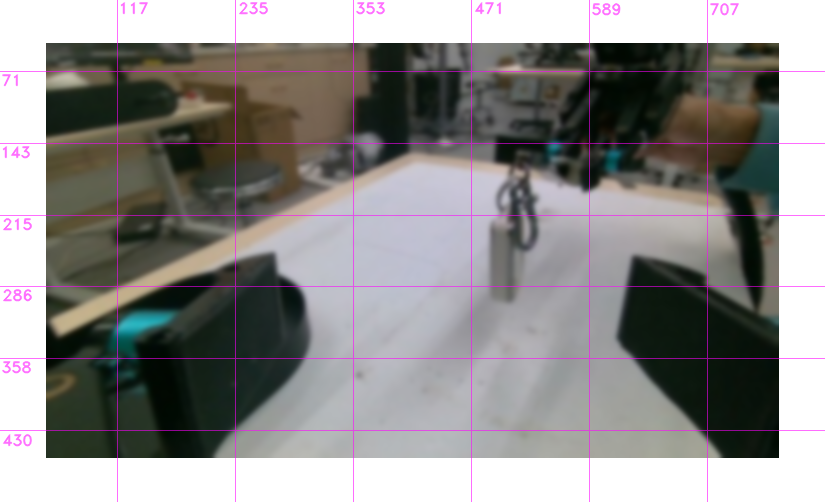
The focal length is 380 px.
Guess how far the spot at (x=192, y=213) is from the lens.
Somewhere near 2.1 meters.

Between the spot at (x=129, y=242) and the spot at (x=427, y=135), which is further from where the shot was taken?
The spot at (x=427, y=135).

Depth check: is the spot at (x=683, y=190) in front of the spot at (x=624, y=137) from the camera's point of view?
no

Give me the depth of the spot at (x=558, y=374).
Approximately 0.3 meters.

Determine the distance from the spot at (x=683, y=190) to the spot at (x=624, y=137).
Just about 0.4 meters.

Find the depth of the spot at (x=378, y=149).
It's 2.5 meters away.

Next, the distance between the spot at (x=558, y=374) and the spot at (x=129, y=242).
Roughly 2.2 meters in a straight line.

